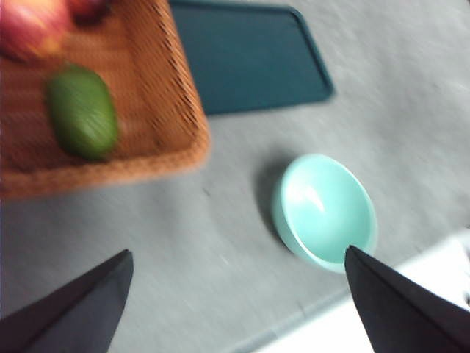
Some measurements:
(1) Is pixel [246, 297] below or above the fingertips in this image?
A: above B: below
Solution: B
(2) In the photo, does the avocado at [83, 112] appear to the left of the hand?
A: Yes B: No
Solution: A
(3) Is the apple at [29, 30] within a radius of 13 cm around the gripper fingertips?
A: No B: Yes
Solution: A
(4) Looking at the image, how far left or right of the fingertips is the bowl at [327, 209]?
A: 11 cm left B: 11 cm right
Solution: B
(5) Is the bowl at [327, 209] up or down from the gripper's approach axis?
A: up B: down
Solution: B
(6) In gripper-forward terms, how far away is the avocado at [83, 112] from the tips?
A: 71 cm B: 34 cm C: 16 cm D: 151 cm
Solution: C
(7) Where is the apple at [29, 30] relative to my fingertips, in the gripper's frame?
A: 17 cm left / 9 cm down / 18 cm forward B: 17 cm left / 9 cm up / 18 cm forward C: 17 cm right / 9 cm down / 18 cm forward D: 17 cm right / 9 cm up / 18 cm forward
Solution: B
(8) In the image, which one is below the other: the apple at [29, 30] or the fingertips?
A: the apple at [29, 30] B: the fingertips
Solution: B
